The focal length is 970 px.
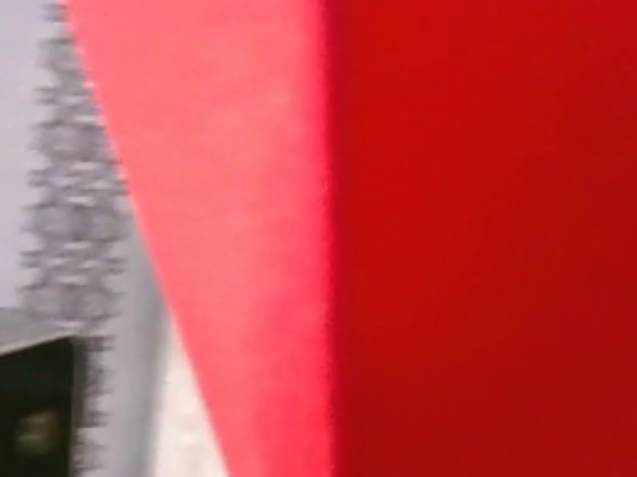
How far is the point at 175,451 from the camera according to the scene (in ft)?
1.97

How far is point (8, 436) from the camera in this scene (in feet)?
0.60

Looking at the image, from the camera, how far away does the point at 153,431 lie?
25.89 inches

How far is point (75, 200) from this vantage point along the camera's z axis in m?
0.71

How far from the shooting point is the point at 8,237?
0.70 metres
